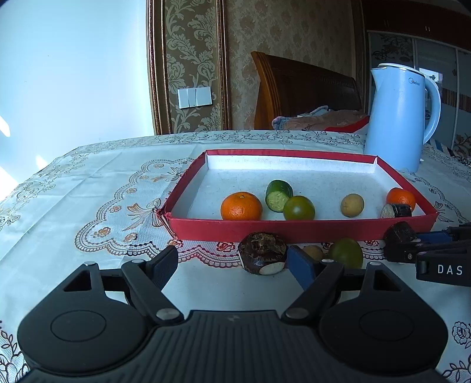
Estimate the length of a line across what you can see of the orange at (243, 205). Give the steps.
Real span ≈ 4.2 cm
Endpoints: (221, 205), (262, 205)
Span in pixels = 262 - 221 = 41 px
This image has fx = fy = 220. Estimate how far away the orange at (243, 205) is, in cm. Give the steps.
Depth = focal length * real span / span in pixels = 220 * 4.2 / 41 = 22.5 cm
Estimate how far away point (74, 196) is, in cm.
31.3
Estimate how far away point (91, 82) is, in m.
0.653
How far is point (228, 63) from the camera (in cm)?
100.3
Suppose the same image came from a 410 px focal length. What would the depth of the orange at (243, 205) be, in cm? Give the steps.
Depth = focal length * real span / span in pixels = 410 * 4.2 / 41 = 42.0 cm
